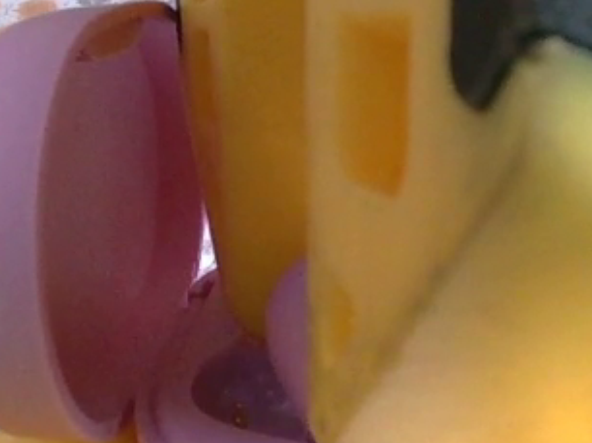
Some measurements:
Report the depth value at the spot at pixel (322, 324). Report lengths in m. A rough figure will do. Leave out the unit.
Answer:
0.05
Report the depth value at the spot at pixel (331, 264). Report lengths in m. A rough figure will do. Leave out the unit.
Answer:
0.05
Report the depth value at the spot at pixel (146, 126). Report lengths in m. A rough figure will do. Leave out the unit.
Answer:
0.09
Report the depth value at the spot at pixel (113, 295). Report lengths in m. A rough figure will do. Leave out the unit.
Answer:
0.08
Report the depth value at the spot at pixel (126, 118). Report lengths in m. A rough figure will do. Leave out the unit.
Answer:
0.09
